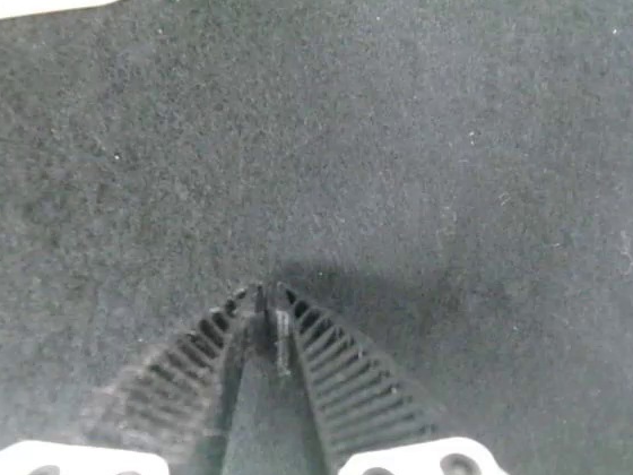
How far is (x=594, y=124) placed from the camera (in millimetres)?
144

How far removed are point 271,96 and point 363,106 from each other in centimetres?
2.4

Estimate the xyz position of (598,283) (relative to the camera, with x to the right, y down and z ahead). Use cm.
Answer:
(7.6, 1.2, 14.2)

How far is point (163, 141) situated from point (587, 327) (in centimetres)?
12.2

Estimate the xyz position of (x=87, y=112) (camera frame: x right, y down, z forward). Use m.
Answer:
(-0.057, -0.031, 0.126)

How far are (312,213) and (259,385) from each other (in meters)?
0.05

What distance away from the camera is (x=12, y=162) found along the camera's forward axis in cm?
12.3

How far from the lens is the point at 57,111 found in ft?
0.41

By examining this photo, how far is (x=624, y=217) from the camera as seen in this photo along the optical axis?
0.474 feet

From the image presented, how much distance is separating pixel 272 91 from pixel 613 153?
9.5 cm

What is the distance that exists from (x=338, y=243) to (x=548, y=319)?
0.06 m

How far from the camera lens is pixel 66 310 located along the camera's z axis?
12.4cm

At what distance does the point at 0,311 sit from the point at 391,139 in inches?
4.20

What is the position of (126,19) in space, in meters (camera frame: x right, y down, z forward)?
(-0.048, -0.055, 0.127)

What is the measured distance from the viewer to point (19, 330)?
0.403ft

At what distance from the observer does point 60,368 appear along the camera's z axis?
0.12 meters

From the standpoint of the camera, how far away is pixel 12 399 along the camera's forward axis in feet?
0.40

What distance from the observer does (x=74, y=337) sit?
0.409ft
